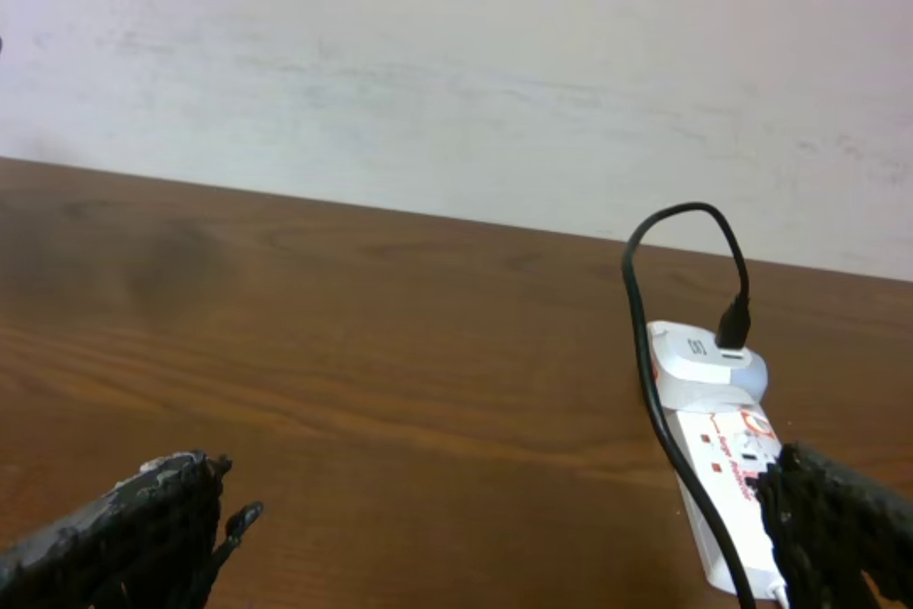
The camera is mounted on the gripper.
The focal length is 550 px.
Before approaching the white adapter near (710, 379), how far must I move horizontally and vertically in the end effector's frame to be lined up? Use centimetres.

13.8 to the right, 11.0 down

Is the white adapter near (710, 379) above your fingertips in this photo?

yes

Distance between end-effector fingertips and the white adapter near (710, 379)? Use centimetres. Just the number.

27.6

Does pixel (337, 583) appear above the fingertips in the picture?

no

